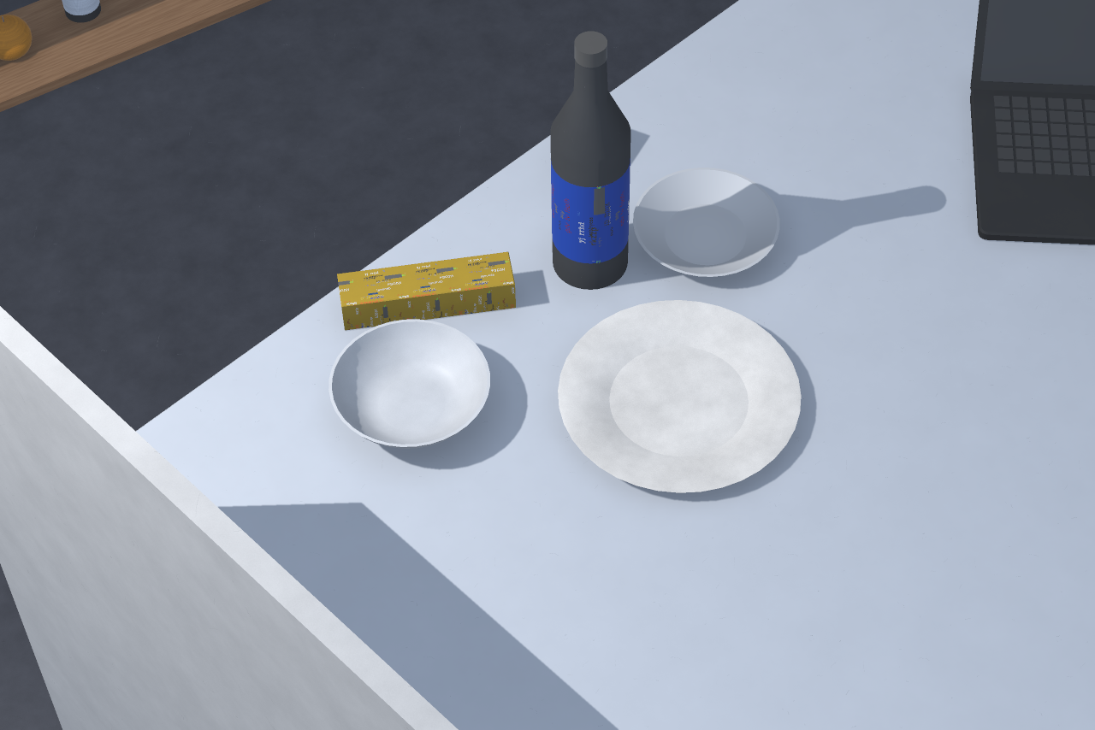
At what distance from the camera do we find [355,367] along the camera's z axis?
7.030 ft

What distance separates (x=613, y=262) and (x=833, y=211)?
248mm

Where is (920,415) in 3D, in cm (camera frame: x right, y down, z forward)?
(35.5, 4.8, 212.5)

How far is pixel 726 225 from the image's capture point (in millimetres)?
2273

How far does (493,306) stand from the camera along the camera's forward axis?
2.206 m

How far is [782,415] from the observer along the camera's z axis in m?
2.112

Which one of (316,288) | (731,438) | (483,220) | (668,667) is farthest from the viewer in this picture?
(316,288)

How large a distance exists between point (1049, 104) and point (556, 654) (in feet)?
2.762

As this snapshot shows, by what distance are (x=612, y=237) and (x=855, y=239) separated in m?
0.264

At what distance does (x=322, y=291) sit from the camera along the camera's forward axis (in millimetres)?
3104

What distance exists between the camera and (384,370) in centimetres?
215.8

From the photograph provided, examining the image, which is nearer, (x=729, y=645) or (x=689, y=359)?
(x=729, y=645)

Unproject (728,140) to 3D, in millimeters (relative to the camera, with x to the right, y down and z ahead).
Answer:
(191, -237, 2352)

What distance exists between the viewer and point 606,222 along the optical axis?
7.066 feet

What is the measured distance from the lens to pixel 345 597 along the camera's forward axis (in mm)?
2007

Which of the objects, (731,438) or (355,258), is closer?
(731,438)

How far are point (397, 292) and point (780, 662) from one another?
53.0 centimetres

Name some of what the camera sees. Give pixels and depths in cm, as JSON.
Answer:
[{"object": "box", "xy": [427, 290], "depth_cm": 218.0}, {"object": "plate", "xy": [706, 221], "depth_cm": 227.6}]
